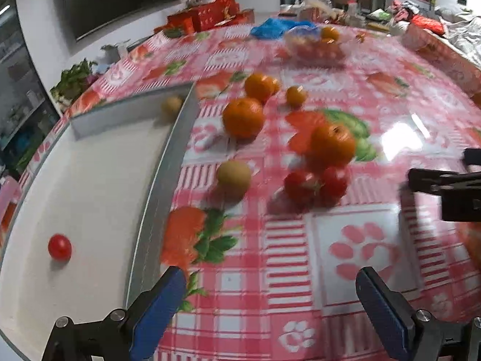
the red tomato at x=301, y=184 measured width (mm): 23
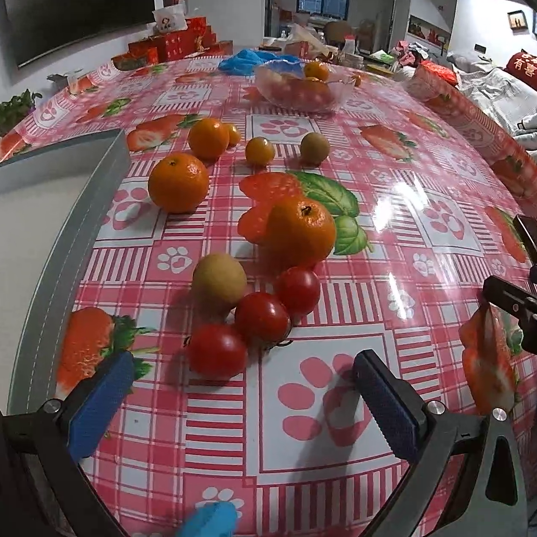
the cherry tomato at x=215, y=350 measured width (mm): 25
